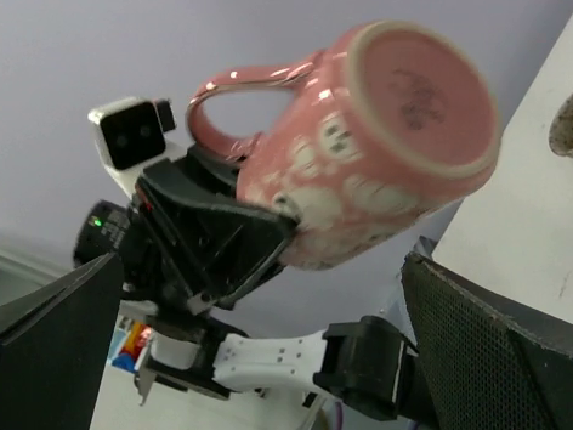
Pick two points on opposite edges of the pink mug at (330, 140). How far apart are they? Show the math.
Real size ≈ 12.5 cm
Endpoints: (236, 192), (471, 64)
Apparent size = √((471 − 236)² + (192 − 64)²) = 268 px
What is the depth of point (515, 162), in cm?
57.9
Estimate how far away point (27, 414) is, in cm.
8.9
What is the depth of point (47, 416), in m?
0.10
